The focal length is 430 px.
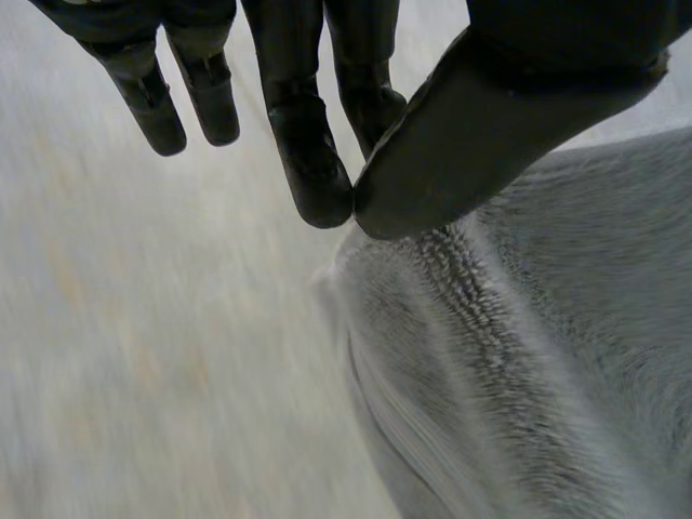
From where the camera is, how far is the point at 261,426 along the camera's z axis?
1.722 ft

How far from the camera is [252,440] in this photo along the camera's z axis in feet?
1.72

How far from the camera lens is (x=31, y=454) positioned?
1.572 feet

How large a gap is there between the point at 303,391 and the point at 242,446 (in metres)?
0.10

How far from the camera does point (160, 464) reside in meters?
0.50

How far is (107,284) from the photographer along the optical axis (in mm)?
530

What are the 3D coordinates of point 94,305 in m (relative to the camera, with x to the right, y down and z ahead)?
(-0.314, 0.053, 0.525)

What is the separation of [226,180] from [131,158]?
0.421 ft

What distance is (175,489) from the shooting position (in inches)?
19.67

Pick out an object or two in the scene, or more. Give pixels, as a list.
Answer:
- towel (519, 357)

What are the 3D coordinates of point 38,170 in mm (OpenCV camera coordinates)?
(-399, -120, 544)

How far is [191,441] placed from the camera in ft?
1.69

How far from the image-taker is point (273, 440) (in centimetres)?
52.3

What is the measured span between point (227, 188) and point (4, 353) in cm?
32.8

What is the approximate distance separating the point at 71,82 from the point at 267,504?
604 millimetres
